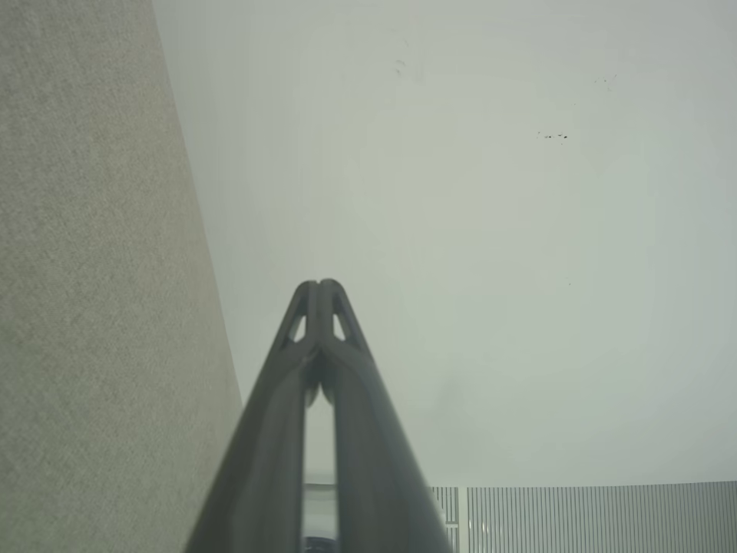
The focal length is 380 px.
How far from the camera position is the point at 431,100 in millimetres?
538

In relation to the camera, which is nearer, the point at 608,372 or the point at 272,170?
the point at 272,170

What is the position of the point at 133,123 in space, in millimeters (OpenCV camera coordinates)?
(-157, -103, 230)

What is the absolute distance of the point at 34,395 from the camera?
0.511ft

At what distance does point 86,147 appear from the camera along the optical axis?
0.184m

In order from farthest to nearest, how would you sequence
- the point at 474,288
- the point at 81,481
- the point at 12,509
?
the point at 474,288
the point at 81,481
the point at 12,509

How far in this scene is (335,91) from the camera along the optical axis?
1.701 ft

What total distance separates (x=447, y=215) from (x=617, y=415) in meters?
0.746

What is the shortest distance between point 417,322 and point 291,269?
0.292m

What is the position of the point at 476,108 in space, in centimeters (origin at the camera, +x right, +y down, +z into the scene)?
(15.6, -24.5, 55.1)

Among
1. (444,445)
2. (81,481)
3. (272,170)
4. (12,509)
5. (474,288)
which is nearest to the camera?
(12,509)

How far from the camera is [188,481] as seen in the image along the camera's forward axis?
32.7cm

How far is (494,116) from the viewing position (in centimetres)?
56.1

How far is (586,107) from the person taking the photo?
564mm

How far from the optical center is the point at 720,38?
513 millimetres

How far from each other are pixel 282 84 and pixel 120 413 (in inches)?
18.08

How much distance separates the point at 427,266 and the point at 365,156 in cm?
24.7

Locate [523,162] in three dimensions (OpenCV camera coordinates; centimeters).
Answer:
(24.3, -18.1, 60.8)

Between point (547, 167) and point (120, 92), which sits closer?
point (120, 92)

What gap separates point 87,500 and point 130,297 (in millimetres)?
119

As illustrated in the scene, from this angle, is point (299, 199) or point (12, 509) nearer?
point (12, 509)

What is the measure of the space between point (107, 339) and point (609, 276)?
0.825m

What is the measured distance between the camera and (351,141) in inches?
22.22
